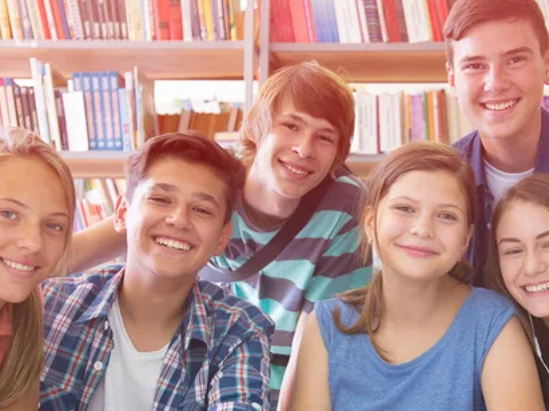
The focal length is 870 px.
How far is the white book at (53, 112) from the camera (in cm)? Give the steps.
Opposite edges: (46, 62), (57, 150)
True size ~ 36.3 cm
Size in the image = sqrt((57 - 46)**2 + (150 - 62)**2) = 89 px
Distance from the camera = focal length * true size / size in the image = 870 * 36.3 / 89 = 354.8 cm
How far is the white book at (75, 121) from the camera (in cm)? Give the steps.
Opposite edges: (72, 91), (79, 151)
True size ~ 24.8 cm
Size in the image = sqrt((79 - 72)**2 + (151 - 91)**2) = 60 px
Distance from the camera = focal length * true size / size in the image = 870 * 24.8 / 60 = 359.6 cm
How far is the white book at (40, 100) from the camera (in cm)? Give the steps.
Opposite edges: (36, 57), (46, 142)
True size ~ 34.9 cm
Size in the image = sqrt((46 - 36)**2 + (142 - 57)**2) = 86 px
Distance from the camera = focal length * true size / size in the image = 870 * 34.9 / 86 = 353.1 cm
